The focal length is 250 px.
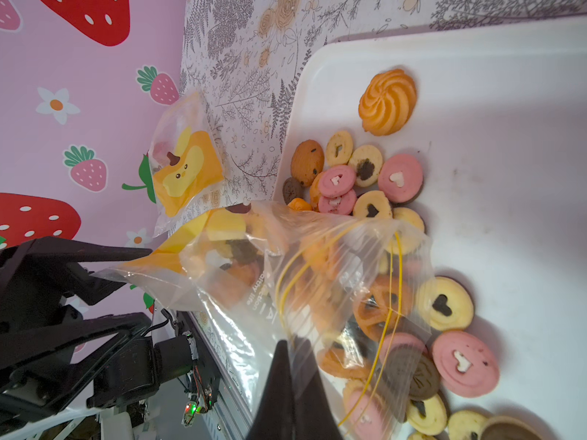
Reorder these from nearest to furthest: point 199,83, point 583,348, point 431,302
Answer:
point 583,348 → point 431,302 → point 199,83

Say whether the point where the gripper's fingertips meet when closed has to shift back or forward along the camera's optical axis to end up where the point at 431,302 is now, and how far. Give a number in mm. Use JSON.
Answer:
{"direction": "forward", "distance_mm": 60}

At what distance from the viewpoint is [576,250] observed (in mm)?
115

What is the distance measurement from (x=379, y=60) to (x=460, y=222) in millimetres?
126

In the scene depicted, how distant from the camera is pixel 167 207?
392mm

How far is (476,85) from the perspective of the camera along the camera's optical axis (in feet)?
0.466

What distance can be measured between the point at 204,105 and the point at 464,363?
48.4cm

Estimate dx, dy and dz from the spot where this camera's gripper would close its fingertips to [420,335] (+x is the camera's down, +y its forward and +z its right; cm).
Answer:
(1.8, 5.9, 7.9)

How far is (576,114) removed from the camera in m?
0.114

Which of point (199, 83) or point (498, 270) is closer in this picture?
point (498, 270)

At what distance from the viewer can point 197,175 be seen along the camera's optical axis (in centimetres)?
36.7

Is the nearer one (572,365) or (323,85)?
(572,365)

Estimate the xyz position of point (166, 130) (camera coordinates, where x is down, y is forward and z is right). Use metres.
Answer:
(-0.146, 0.426, -0.222)

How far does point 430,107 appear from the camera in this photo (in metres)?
0.160

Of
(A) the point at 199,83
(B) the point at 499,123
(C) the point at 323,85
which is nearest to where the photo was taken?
(B) the point at 499,123

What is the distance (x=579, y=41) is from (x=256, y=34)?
30.9cm

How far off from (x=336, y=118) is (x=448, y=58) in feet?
0.291

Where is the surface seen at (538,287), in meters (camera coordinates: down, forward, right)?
(0.031, 0.125, 0.122)

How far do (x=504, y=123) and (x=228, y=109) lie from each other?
343 mm

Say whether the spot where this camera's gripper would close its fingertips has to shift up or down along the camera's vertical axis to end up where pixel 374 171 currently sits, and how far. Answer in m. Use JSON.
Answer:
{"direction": "up", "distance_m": 0.084}

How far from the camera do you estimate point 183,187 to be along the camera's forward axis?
1.252 feet

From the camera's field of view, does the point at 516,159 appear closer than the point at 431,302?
Yes

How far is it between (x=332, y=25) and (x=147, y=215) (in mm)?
615

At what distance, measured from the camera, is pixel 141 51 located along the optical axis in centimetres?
54.0

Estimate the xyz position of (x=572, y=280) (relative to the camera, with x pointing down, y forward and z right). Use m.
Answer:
(0.026, 0.116, 0.129)

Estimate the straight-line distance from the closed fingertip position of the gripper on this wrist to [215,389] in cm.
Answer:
39.3

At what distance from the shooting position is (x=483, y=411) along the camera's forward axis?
14.2 cm
